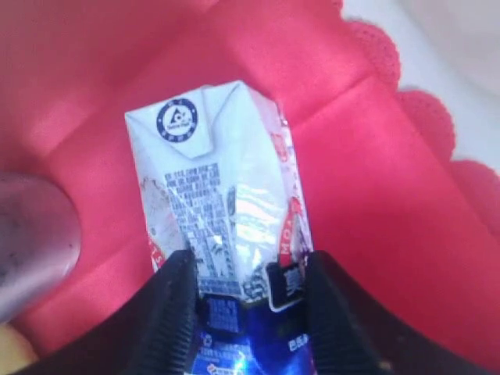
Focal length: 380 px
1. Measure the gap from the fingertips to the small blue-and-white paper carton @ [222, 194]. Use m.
Estimated at 0.034m.
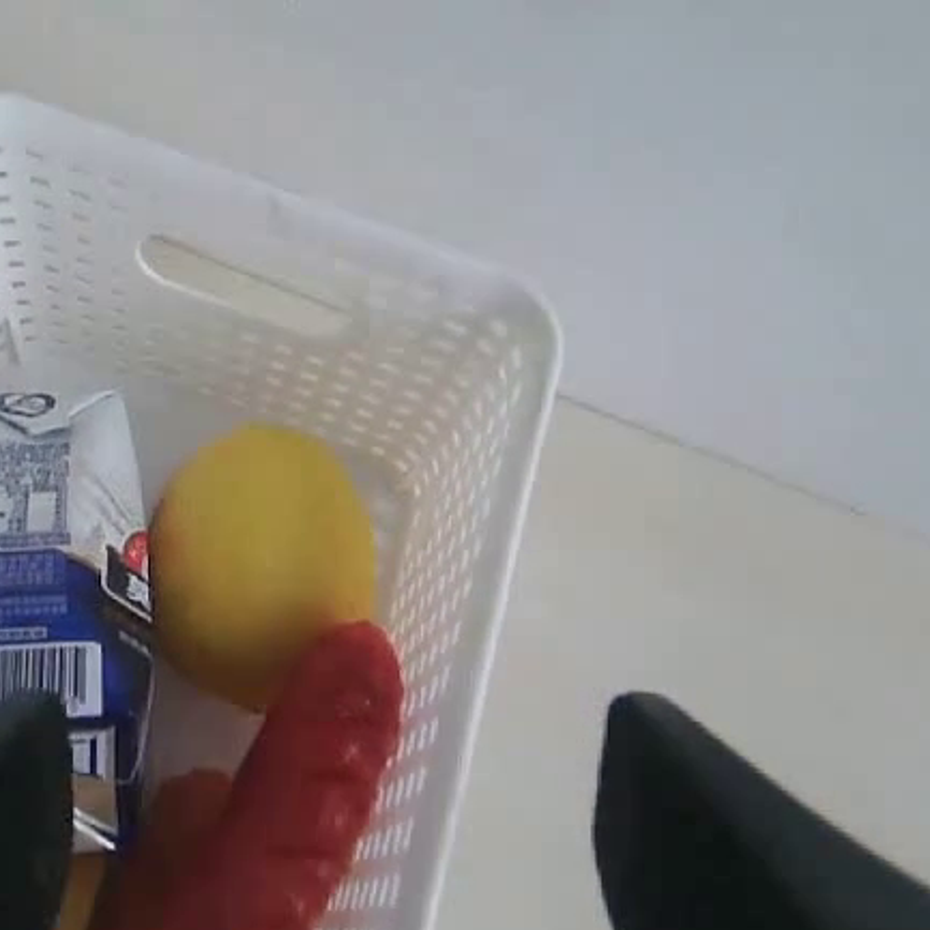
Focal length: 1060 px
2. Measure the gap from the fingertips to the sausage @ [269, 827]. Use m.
Estimated at 0.100m.
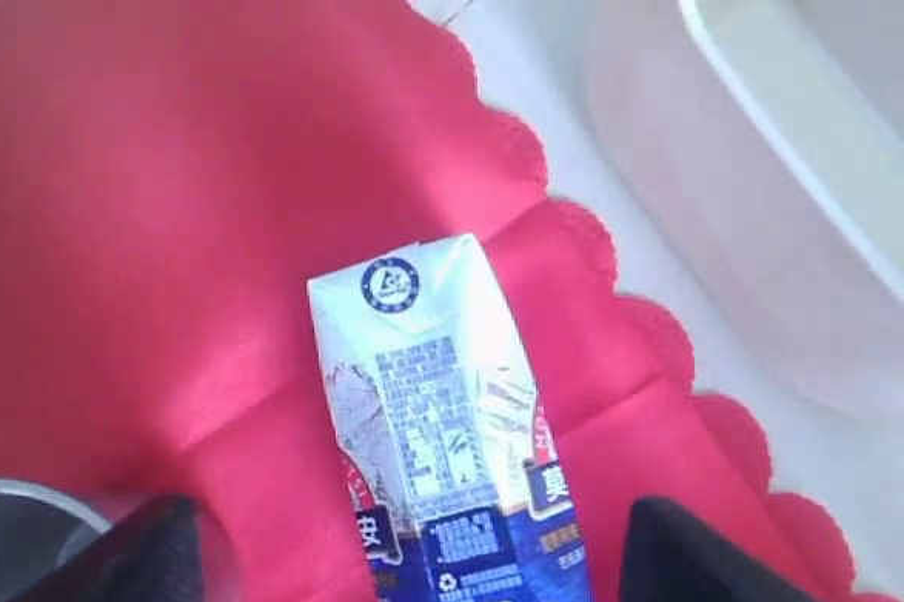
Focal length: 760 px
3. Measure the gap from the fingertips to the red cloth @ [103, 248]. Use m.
Estimated at 0.153m.
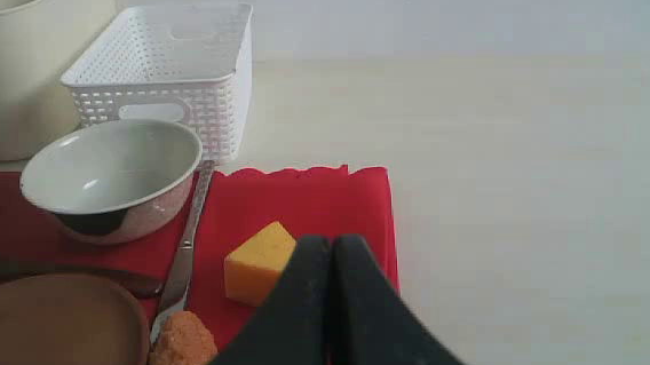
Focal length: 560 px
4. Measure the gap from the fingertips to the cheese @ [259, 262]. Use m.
Estimated at 0.231m.
